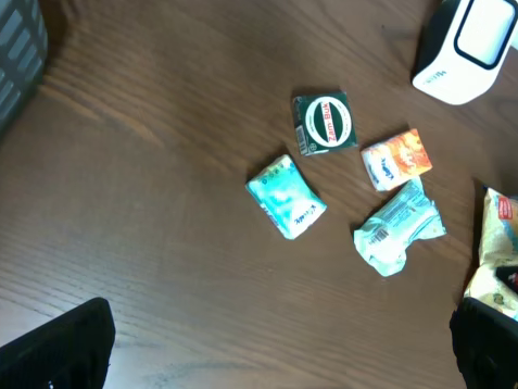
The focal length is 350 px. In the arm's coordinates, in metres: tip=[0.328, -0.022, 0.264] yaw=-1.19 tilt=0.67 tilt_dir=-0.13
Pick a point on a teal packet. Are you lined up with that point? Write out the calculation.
Teal packet: at (280, 191)
Spot straight below the gripper: (178, 257)
Error right in the image: about 0.093 m
Error up in the image: about 0.066 m
Image right, in the arm's axes = (cos(yaw), sin(yaw)) = (cos(-1.19), sin(-1.19)) = (0.372, -0.928)
Image up, in the arm's axes = (-sin(yaw), cos(yaw)) = (0.928, 0.372)
Move = error right * image right + error up * image up = 0.093 * (0.372, -0.928) + 0.066 * (0.928, 0.372) = (0.096, -0.062) m
New position = tip + move = (0.328, -0.022) + (0.096, -0.062) = (0.424, -0.084) m
Length of the move = sqrt(0.096^2 + (-0.062)^2) = 0.114 m
Lined up (within 0.02 m)? 0.114 >= 0.02, so no
